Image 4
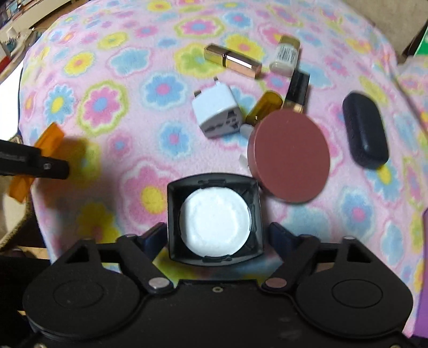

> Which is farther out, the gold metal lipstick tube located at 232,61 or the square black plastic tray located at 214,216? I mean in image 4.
the gold metal lipstick tube
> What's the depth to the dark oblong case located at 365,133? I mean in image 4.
15.2 cm
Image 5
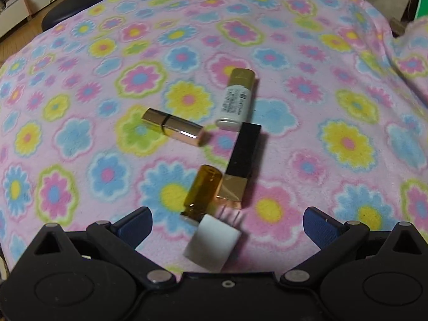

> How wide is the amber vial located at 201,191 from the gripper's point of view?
2.1 cm
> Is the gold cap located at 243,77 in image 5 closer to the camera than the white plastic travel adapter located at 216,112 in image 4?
no
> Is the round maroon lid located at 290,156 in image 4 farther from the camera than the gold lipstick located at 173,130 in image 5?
no
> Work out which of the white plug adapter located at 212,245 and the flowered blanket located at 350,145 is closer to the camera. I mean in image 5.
the white plug adapter
